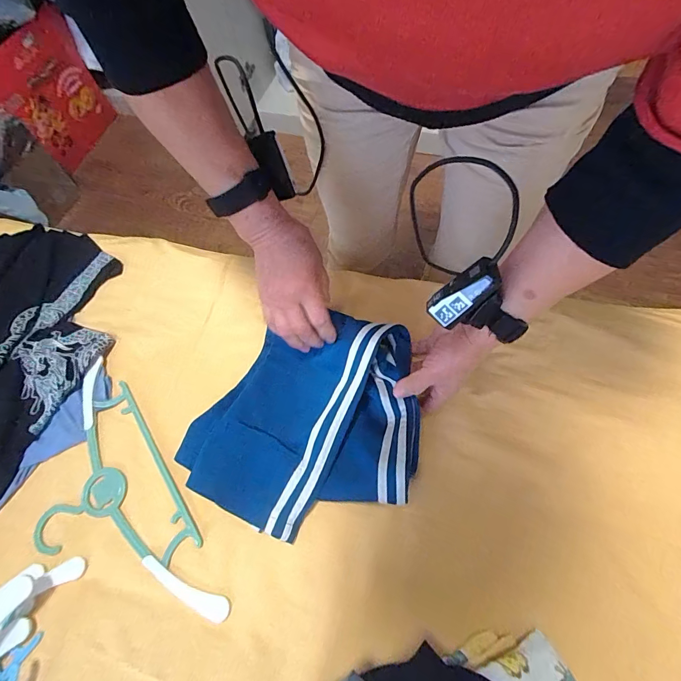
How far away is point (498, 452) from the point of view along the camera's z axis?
17.47 inches

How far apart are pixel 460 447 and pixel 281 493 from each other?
21.5cm

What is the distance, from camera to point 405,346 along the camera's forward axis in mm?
486

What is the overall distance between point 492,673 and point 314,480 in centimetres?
22.2

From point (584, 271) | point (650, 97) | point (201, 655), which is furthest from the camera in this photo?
point (201, 655)

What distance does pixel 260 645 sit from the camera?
14.76 inches

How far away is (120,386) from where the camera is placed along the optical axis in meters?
0.517

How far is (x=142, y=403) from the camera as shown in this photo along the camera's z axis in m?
0.495

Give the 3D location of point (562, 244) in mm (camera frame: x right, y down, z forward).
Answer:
(181, -78, 311)

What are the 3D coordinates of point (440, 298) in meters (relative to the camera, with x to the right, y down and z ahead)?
(0.093, -0.039, 0.357)

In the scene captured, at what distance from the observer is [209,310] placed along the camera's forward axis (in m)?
0.569

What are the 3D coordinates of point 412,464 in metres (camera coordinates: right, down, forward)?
(0.076, 0.131, 0.403)

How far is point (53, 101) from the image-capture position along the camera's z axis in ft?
4.453

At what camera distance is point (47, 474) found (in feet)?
1.581

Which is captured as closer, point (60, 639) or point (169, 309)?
point (60, 639)

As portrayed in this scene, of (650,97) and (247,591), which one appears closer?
(650,97)

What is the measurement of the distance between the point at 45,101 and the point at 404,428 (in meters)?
1.710

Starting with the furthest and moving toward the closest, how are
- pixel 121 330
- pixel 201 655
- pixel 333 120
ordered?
1. pixel 121 330
2. pixel 333 120
3. pixel 201 655

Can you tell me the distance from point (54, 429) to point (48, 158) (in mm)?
1282

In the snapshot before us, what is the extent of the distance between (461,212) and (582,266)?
281mm

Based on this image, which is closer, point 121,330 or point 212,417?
point 212,417

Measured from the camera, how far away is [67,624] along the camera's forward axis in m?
0.401

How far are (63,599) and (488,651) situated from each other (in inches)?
17.37
